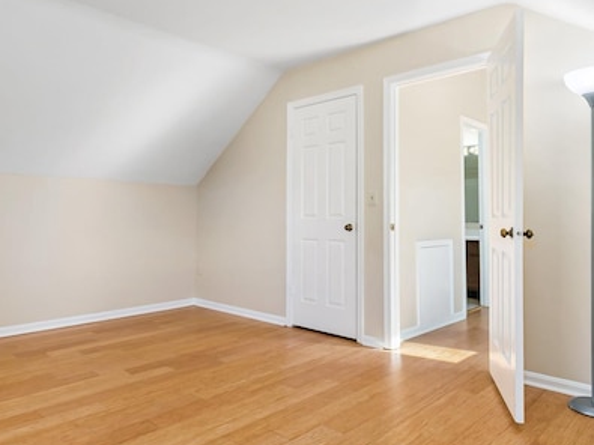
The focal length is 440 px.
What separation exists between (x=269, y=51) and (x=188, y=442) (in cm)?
297

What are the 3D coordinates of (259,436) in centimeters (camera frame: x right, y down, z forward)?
(-18, 98, 198)

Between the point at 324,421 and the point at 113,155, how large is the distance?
311cm

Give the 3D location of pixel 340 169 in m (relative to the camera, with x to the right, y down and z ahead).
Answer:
(0.36, -0.45, 3.74)

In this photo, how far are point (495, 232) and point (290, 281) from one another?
193 centimetres

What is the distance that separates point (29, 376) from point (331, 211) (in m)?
2.54

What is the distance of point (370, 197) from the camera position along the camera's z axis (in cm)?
354

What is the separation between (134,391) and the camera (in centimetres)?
245

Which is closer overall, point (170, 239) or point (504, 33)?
point (504, 33)

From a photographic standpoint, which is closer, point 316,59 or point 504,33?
point 504,33

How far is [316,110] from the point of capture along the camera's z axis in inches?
155

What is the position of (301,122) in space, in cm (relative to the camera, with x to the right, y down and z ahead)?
(3, -91, 405)

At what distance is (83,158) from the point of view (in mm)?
3870

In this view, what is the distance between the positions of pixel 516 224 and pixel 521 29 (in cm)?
93

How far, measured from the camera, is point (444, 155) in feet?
14.0

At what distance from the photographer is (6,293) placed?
11.6 feet

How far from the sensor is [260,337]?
369 cm

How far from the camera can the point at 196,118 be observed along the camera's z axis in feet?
13.7

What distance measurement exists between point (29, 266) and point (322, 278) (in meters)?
2.58

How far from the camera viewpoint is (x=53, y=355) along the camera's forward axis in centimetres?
306

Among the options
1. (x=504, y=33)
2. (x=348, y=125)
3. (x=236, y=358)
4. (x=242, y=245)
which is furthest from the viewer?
(x=242, y=245)

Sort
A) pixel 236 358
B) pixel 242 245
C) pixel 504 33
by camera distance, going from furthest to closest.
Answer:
pixel 242 245 > pixel 236 358 > pixel 504 33

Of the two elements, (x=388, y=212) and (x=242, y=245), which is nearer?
(x=388, y=212)
